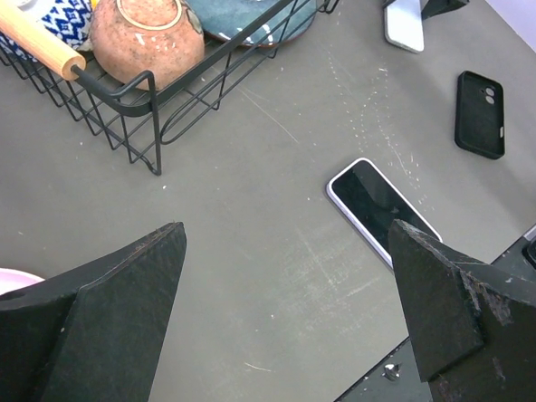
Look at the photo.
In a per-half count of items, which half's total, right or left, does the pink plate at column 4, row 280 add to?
left
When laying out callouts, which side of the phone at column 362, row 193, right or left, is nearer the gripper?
left
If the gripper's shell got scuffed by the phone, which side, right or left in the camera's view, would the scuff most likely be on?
right
